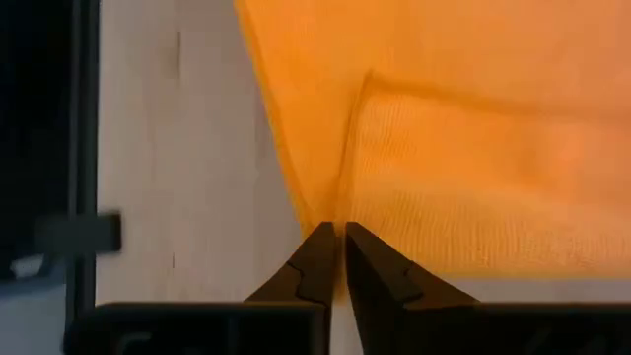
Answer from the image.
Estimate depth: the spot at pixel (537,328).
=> 36 mm
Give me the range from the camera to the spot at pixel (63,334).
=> 35 mm
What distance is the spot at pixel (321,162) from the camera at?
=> 159 mm
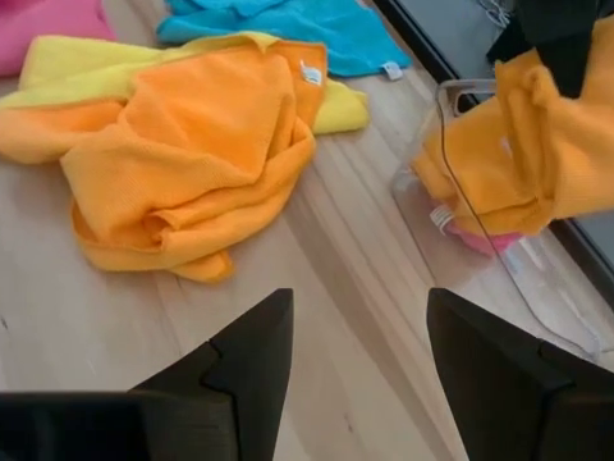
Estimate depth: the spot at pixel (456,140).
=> 338 mm
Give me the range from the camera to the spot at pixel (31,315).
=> 269 mm
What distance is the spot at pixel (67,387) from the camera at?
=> 255 mm
